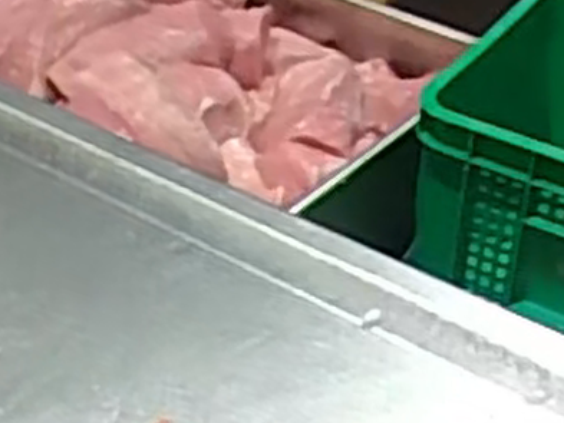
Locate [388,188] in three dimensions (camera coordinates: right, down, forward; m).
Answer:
(0.114, -0.025, 1.243)

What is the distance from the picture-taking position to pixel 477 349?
0.75m

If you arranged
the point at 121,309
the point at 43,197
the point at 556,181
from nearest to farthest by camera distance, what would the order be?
the point at 121,309, the point at 43,197, the point at 556,181

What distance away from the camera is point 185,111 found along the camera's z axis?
1.20 meters

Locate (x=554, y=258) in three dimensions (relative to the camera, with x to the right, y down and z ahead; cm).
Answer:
(28.1, 4.9, 120.3)

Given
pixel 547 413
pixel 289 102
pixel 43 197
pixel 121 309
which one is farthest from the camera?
pixel 289 102

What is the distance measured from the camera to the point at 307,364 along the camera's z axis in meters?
0.77

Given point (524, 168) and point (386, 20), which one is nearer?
point (524, 168)

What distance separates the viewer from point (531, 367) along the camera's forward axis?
737mm

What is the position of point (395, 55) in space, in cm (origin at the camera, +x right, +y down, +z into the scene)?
(15.4, -21.4, 157.8)

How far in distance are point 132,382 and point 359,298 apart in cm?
16.5

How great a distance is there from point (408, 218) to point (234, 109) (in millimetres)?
233

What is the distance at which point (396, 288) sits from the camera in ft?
2.57

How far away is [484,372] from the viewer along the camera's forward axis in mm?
742

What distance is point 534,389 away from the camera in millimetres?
731

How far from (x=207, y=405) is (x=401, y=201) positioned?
1.849 feet

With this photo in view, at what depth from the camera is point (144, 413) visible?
72.8 cm

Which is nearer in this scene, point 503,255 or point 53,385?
point 53,385

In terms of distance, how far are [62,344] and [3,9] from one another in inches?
27.64

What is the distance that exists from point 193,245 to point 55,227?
0.357 feet

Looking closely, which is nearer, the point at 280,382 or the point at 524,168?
the point at 280,382

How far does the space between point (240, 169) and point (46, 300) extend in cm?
48.7

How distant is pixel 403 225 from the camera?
1.27 m
